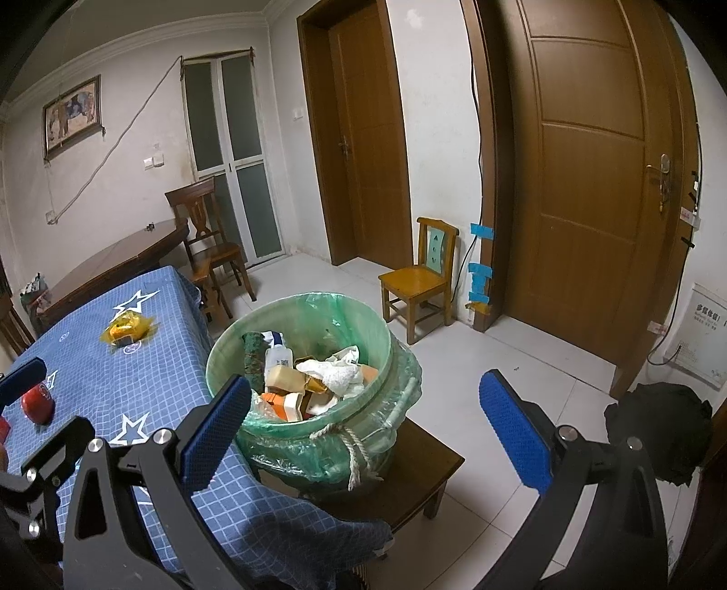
[request] At what distance from the camera does the bin at pixel (377, 327) appear (inches)? Round it.
[reply] Roughly 14 in
[request] is the small wooden chair at pixel (420, 282) more distant from the lens than the spot at pixel (268, 208)
[reply] No
[request] How do the spot at pixel (563, 250) and the low dark stool at pixel (423, 472) compare, which is closer to the camera?
[reply] The low dark stool at pixel (423, 472)
[request] the depth at the spot at pixel (567, 281) (inches)? Round it.
[reply] Roughly 41 in
[request] Between the spot at pixel (310, 203) and the spot at pixel (482, 479), which is further from where the shot was taken?
[reply] The spot at pixel (310, 203)
[request] For this image, determine the depth of the spot at pixel (520, 164). In inches, please. Round it.
[reply] Roughly 39 in
[request] Could you estimate how far the spot at pixel (405, 78) is from the camera (inches)? Round it.
[reply] Roughly 39 in
